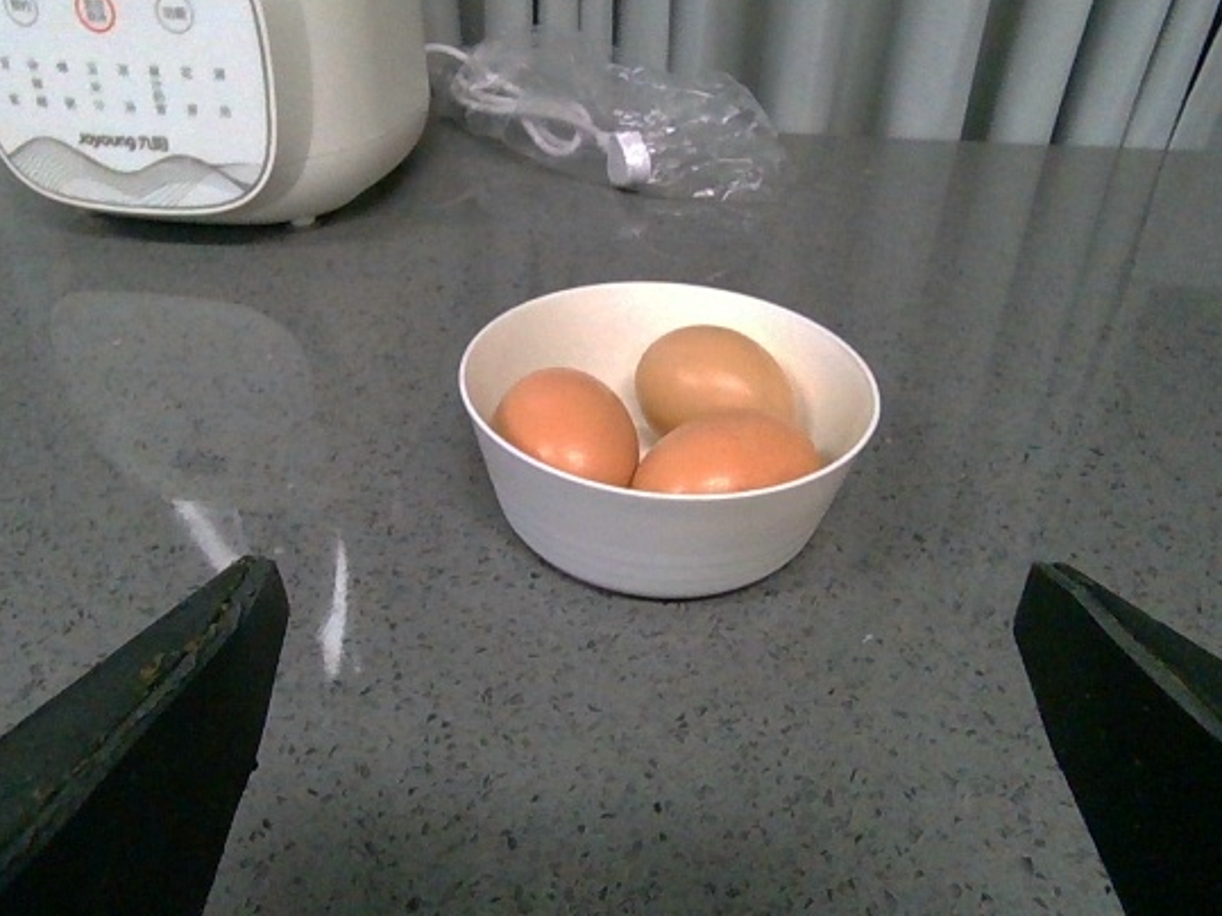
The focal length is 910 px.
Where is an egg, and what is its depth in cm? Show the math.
Pixel: (556, 416)
Edges: (508, 389), (638, 454)
Apparent size = sqrt((638 - 508)**2 + (454 - 389)**2) = 145 px
True size ~ 4.2 cm
Depth = focal length * true size / apparent size = 910 * 4.2 / 145 = 26.4 cm
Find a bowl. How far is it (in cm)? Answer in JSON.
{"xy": [622, 540], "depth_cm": 22.8}
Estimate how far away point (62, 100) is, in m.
0.417
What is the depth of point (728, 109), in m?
0.529
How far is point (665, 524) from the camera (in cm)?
22.0
